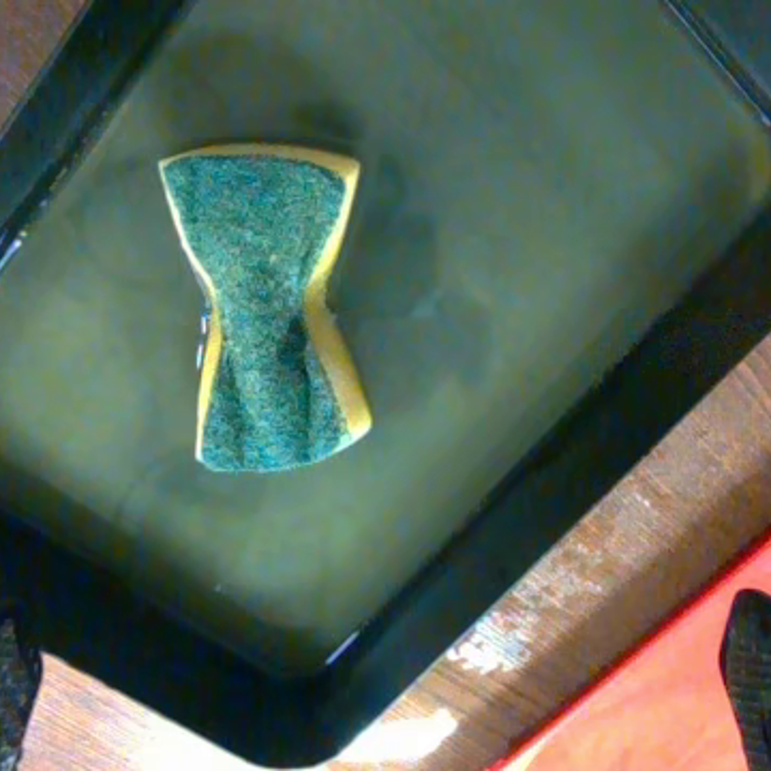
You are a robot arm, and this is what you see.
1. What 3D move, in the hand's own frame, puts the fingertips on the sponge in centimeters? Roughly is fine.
Left: 3 cm / up: 4 cm / forward: 11 cm
